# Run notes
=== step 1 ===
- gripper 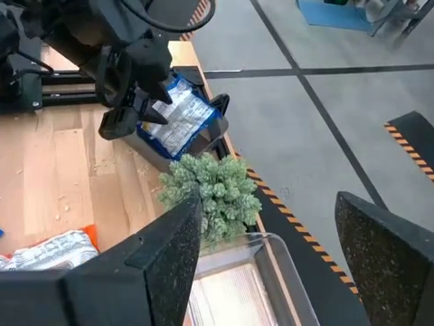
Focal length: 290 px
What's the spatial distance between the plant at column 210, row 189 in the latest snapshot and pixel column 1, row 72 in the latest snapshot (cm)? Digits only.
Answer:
39.6
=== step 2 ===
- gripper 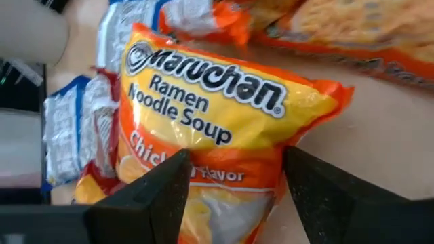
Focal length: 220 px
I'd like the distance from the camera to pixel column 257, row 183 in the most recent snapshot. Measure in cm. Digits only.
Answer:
9.8
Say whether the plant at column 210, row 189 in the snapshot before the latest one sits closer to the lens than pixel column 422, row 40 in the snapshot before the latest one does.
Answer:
Yes
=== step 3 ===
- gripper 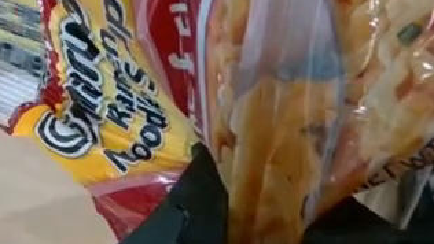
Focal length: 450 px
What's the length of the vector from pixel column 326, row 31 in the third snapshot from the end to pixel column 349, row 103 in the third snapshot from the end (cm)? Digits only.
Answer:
96.0
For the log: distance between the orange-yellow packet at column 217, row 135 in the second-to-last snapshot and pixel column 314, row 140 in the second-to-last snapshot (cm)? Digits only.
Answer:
7.4
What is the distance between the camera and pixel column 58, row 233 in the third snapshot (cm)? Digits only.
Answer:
24.0
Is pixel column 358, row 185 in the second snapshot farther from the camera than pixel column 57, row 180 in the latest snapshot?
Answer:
No
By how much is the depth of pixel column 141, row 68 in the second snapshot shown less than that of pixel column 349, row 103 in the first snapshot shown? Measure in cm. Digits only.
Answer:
208.6
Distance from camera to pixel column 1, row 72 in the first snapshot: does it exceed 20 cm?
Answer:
Yes
